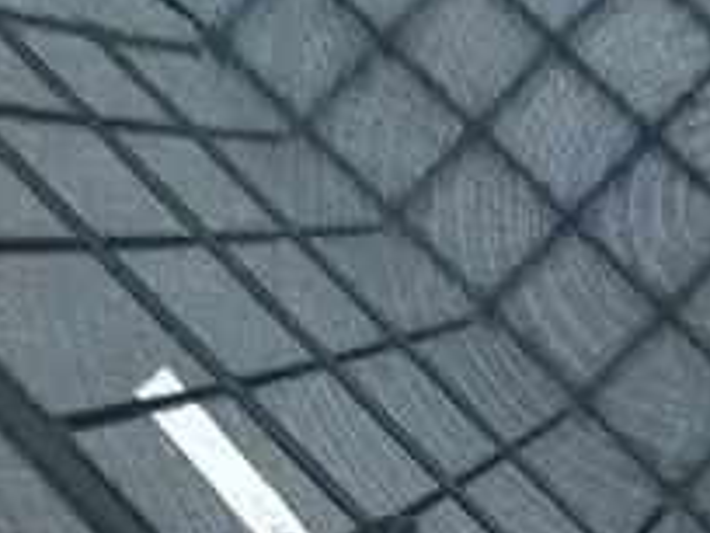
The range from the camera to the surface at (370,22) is 26.4 cm.
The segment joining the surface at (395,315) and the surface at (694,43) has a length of 8.9 cm.
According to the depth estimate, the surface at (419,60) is 26.0 cm from the camera.
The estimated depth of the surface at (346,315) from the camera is 25.8 cm.
